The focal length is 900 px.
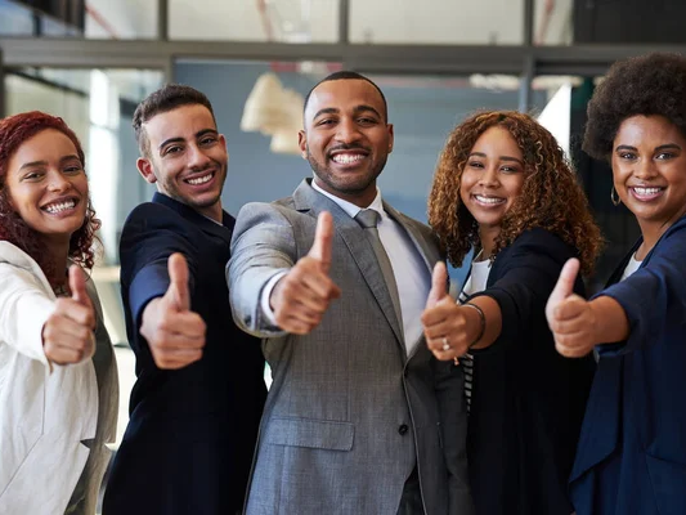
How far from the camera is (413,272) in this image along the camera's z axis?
218 cm

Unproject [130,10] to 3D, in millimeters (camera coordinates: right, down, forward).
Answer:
(-1063, -1234, 4490)

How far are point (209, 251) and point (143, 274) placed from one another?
0.36m

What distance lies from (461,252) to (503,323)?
2.19ft

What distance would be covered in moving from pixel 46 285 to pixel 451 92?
9.46 ft

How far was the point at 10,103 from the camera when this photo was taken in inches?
181

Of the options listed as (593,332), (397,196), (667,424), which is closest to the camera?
(593,332)

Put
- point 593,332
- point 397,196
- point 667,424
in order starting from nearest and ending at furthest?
point 593,332
point 667,424
point 397,196

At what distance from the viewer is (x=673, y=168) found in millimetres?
2063

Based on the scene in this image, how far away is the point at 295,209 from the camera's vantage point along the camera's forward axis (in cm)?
212

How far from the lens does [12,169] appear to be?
2.08 meters

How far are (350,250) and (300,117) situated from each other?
2557mm

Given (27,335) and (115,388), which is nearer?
(27,335)

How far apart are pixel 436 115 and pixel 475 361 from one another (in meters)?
2.44

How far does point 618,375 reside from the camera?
2.01 metres

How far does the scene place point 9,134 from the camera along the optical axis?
2.09 metres

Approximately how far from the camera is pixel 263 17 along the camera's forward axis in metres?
4.47

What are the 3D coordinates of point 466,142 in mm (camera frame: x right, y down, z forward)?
(333, -310, 2410)

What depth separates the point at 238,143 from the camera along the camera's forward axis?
449 centimetres

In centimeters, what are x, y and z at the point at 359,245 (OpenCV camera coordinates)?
(4, -3, 207)

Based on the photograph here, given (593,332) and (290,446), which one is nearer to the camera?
(593,332)

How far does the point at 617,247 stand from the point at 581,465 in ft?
8.29

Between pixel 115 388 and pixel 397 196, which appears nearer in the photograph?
pixel 115 388
